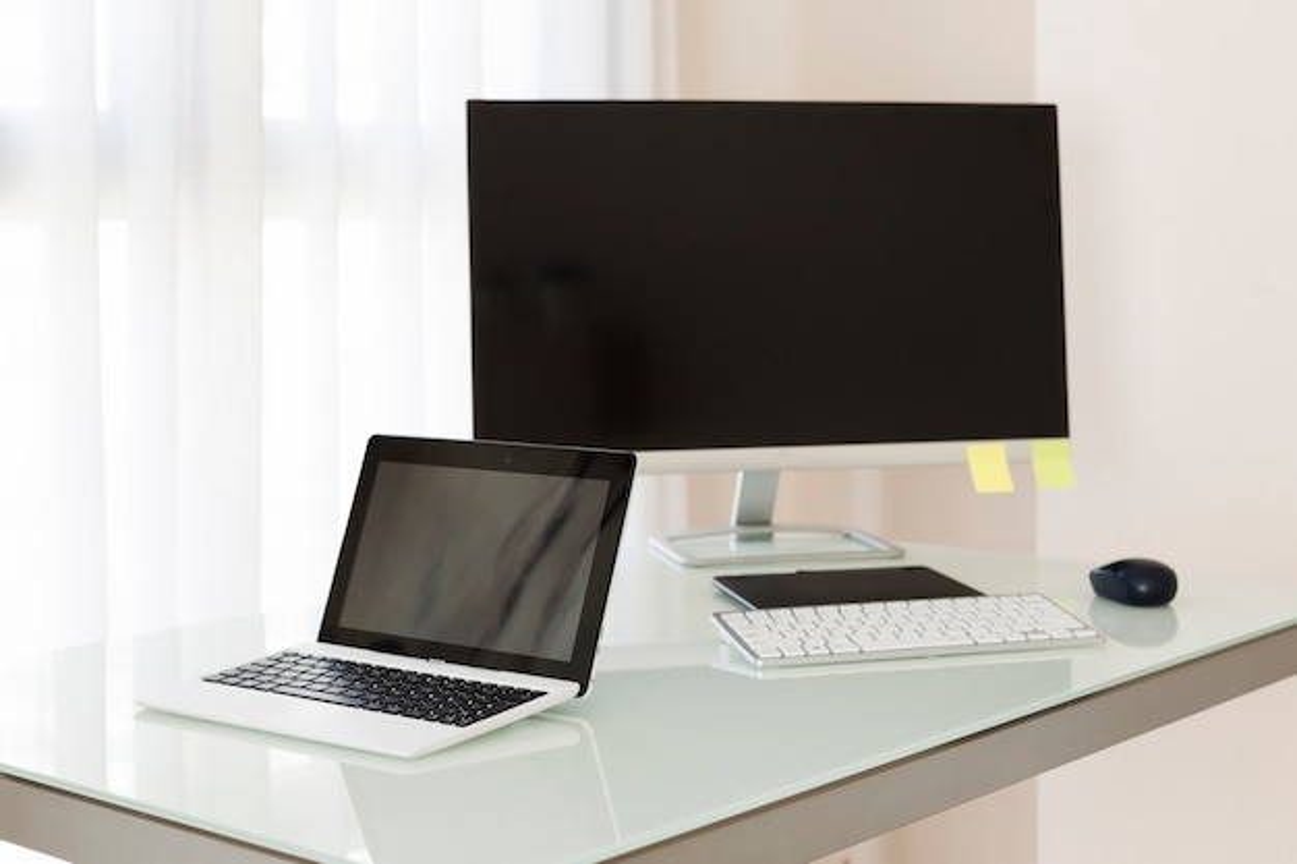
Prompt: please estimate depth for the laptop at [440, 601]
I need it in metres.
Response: 1.71m

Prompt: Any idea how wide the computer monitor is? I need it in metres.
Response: 0.49m

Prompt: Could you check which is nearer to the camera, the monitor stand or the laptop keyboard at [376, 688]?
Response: the laptop keyboard

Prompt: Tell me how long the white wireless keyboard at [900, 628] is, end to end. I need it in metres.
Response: 0.26m

